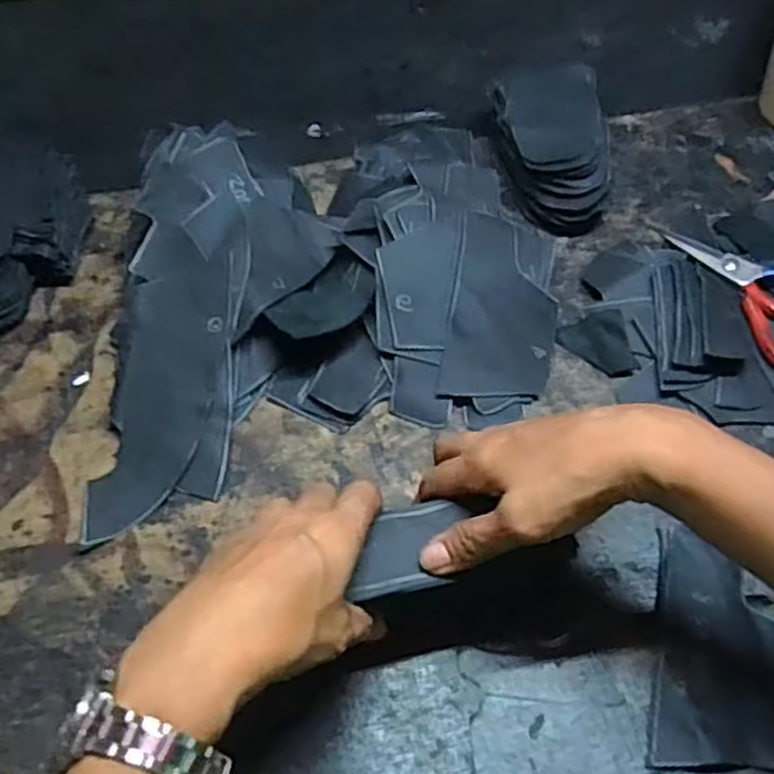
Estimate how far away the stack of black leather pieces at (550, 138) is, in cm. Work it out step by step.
Opposite edges: (535, 66), (574, 236)
True size ≈ 14.9 cm
Apparent size = √((574 - 535)² + (236 - 66)²) = 174 px
Focal length ≈ 750 px
Depth = focal length × true size / apparent size = 750 × 14.9 / 174 = 64.2 cm
